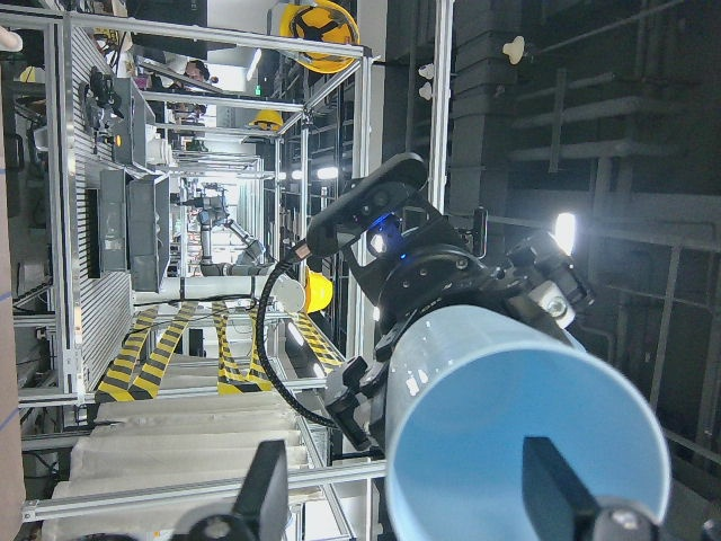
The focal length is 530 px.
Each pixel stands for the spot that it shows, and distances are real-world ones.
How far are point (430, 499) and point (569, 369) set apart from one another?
72mm

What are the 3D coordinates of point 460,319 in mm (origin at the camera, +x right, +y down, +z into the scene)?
(38, 21, 219)

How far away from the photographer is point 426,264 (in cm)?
31.2

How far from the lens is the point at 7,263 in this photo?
1013 millimetres

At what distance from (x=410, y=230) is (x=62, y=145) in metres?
1.53

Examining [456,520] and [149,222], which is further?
[149,222]

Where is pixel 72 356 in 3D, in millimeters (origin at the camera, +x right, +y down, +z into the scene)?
(-896, 264, 1585)

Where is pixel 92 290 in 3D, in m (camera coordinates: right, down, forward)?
(-0.925, 0.070, 1.758)

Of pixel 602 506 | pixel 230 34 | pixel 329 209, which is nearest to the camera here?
pixel 602 506

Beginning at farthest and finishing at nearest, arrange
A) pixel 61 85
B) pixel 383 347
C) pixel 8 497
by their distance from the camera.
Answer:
pixel 61 85 > pixel 8 497 > pixel 383 347

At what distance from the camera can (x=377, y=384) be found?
0.30 metres

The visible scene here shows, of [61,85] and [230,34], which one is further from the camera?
[230,34]

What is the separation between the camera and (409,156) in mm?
337

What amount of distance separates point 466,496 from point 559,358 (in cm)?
6.7

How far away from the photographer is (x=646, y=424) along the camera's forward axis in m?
0.17

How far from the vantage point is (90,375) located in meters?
1.67

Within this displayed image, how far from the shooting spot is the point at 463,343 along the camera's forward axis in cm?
18.0

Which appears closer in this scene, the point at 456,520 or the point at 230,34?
the point at 456,520

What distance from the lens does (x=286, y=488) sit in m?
0.15

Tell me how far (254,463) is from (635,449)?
0.403 ft

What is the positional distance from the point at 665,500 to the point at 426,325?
4.37 inches

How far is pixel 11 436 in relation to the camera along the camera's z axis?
999 millimetres

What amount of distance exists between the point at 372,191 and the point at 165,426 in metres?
2.47
